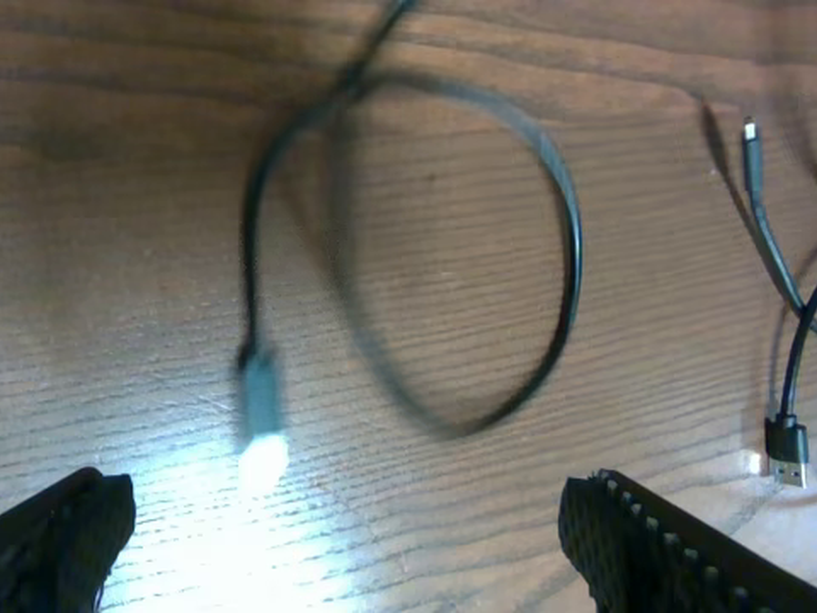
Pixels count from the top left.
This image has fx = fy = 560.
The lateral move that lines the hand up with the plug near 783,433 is 8 inches to the right.
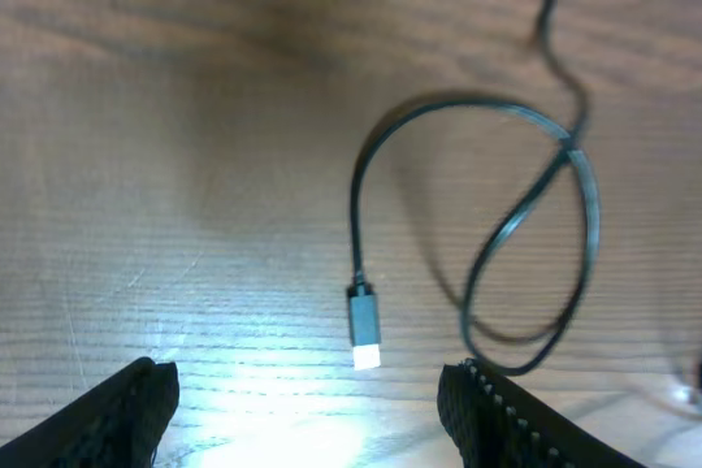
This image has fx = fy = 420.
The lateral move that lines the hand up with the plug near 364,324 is 1 inch to the right.
